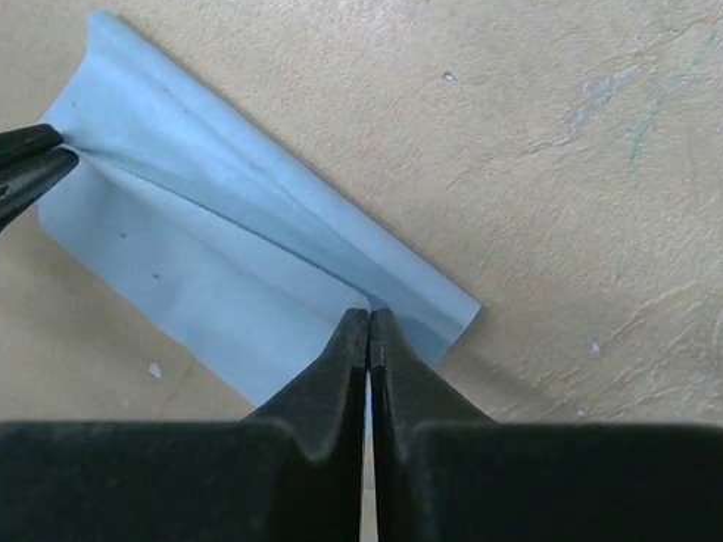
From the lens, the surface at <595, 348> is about 0.152 metres away.
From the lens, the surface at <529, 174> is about 0.145 metres away.
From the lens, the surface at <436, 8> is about 0.140 metres away.
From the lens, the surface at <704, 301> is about 0.140 metres away.
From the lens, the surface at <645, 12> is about 0.126 metres away.
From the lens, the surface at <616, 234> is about 0.142 metres away.
